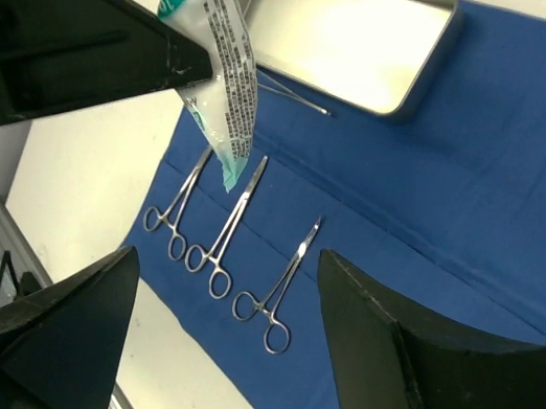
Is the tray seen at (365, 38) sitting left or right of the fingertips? I'm going with right.
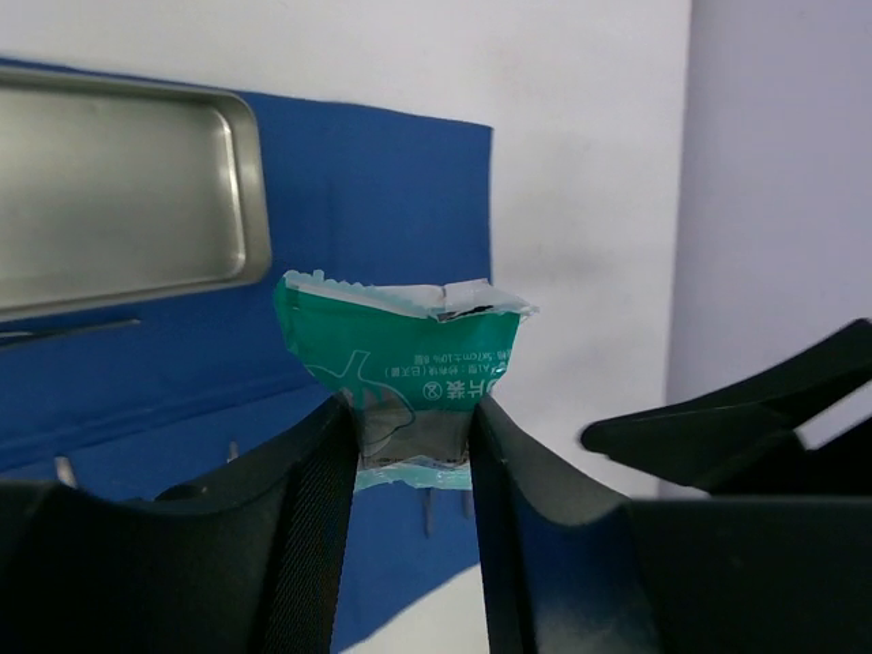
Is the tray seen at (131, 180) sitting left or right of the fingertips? I'm going with left.
